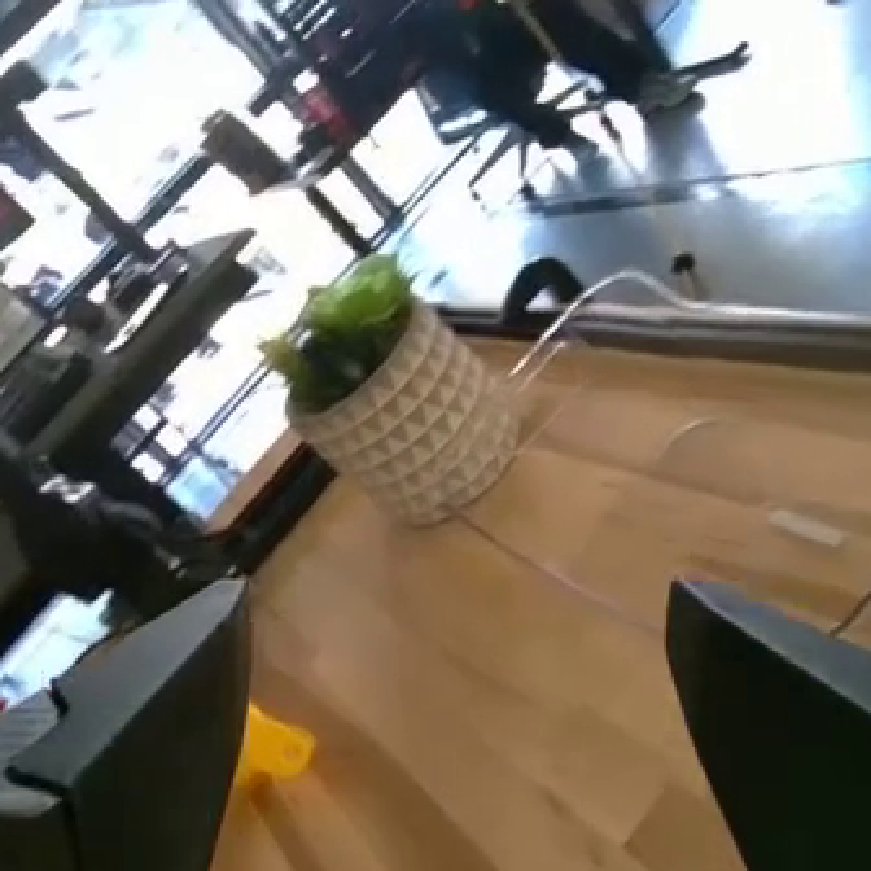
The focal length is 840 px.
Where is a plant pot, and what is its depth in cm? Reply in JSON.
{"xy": [416, 436], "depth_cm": 57.3}
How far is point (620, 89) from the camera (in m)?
3.04
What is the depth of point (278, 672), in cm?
63.2
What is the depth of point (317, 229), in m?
2.84
